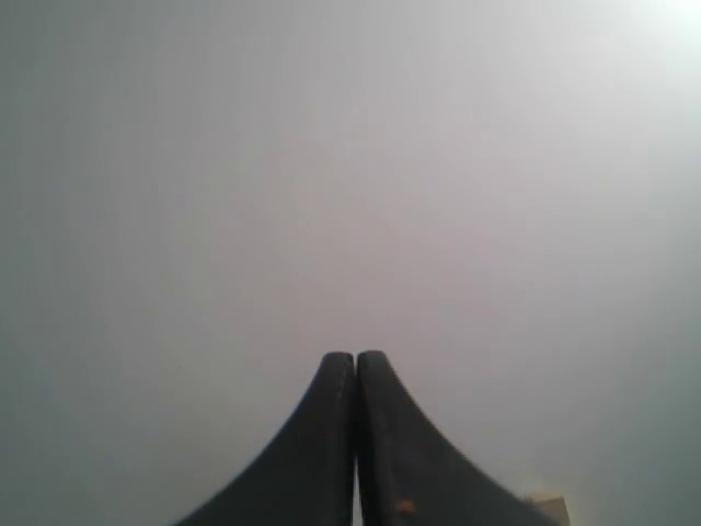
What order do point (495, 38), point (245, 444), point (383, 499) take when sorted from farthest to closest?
1. point (245, 444)
2. point (495, 38)
3. point (383, 499)

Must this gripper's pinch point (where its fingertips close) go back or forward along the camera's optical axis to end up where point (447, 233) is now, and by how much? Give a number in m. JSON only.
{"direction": "forward", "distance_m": 0.586}

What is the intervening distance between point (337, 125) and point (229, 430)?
435 millimetres

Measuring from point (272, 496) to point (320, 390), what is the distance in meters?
0.032

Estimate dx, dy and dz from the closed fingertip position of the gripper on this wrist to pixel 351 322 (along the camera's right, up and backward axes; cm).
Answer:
(0.2, -7.5, -60.2)

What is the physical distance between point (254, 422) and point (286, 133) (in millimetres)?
391

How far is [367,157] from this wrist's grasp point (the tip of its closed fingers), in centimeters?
59.5

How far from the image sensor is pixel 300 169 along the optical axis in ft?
2.297

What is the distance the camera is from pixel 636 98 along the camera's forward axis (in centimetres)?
68.1

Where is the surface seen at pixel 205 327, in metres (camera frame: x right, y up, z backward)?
(-0.193, -0.115, -0.727)

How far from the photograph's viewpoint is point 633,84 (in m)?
0.680

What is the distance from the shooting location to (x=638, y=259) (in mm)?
705

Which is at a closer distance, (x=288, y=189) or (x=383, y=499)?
(x=383, y=499)

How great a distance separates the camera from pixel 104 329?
0.729 m

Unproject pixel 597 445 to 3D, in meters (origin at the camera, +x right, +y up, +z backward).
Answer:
(0.337, -0.276, -0.738)

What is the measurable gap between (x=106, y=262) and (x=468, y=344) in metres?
0.493

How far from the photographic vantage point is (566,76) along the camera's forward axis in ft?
2.235

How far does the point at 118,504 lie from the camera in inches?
29.38

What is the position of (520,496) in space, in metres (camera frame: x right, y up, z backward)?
(0.234, -0.347, -0.741)

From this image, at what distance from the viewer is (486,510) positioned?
63 mm

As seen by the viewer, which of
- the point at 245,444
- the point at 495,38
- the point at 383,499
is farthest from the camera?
the point at 245,444

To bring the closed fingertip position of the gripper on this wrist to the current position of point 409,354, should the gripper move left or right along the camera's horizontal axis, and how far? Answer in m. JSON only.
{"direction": "right", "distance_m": 0.080}

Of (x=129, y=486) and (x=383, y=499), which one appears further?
(x=129, y=486)

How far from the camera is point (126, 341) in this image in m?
0.731

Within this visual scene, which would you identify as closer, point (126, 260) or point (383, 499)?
point (383, 499)

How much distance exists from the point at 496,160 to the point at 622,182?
16.2 centimetres
